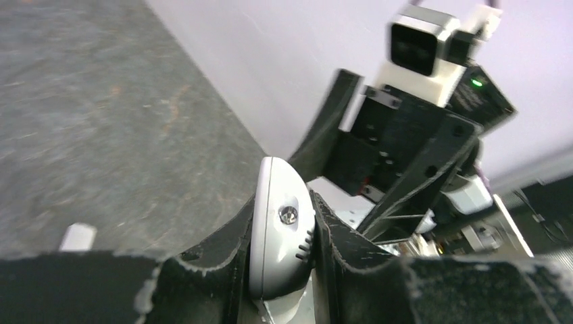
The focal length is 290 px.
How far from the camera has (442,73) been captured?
0.731 ft

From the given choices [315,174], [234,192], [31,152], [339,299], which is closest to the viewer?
[339,299]

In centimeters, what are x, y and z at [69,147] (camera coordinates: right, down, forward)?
(-29.5, -2.0, 38.5)

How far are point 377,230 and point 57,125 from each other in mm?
427

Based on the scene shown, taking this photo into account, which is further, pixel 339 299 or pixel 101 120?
pixel 101 120

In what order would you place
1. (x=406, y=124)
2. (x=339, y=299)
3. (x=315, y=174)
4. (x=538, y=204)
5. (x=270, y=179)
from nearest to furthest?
(x=339, y=299)
(x=270, y=179)
(x=406, y=124)
(x=315, y=174)
(x=538, y=204)

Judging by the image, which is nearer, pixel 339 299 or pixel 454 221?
pixel 339 299

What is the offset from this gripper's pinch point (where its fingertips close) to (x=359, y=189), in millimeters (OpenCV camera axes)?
(63, 5, 110)

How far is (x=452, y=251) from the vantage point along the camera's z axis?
89.7 centimetres

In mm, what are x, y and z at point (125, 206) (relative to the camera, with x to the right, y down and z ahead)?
(-232, 62, 405)

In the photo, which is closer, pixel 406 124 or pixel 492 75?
pixel 406 124

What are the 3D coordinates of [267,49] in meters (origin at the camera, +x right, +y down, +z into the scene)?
(-0.060, -0.283, 0.728)

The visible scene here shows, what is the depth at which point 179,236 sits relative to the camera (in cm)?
45.0

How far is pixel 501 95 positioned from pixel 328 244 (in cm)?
25.6

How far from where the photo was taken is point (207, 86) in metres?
0.712

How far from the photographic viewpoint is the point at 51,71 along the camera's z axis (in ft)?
1.368

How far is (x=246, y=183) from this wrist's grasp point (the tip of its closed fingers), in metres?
0.508

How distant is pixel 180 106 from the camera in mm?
597

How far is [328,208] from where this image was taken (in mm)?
122

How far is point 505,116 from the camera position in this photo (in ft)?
0.863

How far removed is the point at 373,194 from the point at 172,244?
319 mm

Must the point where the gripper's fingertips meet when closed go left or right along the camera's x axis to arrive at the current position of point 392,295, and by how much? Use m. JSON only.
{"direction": "right", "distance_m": 0.017}

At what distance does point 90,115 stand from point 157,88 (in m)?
0.164

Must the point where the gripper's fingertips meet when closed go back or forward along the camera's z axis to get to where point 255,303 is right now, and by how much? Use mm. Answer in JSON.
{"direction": "back", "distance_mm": 55}

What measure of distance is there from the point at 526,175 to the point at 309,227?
0.820 meters

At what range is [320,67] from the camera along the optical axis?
0.715 meters

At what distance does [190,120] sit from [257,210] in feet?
1.811
